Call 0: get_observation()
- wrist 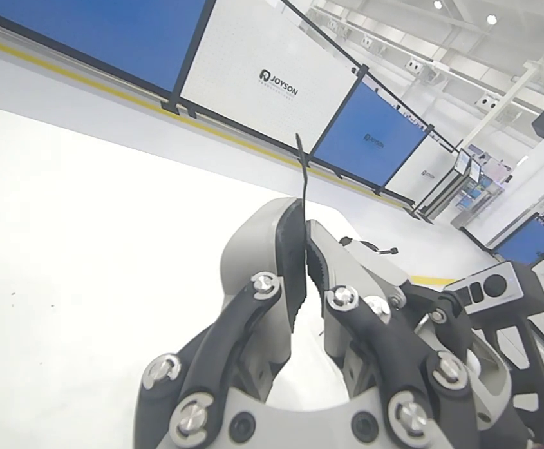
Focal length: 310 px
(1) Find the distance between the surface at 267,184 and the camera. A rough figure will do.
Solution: approximately 2.1 m
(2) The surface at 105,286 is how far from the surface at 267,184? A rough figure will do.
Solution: approximately 1.8 m
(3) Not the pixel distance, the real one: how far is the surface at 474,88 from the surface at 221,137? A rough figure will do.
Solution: approximately 5.6 m
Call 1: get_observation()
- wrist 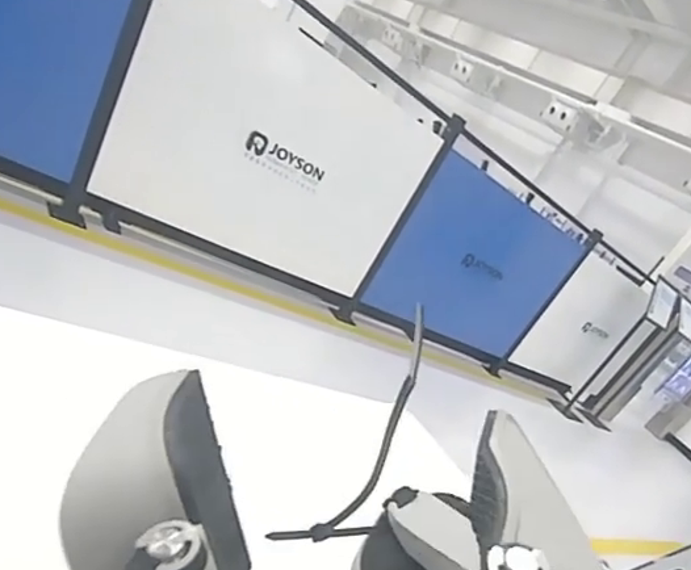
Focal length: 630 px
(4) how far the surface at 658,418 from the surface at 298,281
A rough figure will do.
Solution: approximately 2.9 m
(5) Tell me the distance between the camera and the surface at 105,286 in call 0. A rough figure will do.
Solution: approximately 0.3 m
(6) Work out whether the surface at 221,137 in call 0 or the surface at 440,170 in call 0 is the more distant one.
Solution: the surface at 440,170 in call 0
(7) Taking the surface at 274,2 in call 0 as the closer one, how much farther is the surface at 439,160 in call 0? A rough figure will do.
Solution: approximately 1.0 m
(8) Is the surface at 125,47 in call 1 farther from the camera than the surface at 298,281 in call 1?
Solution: no
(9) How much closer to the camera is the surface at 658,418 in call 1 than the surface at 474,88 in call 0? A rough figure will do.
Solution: 1.1 m
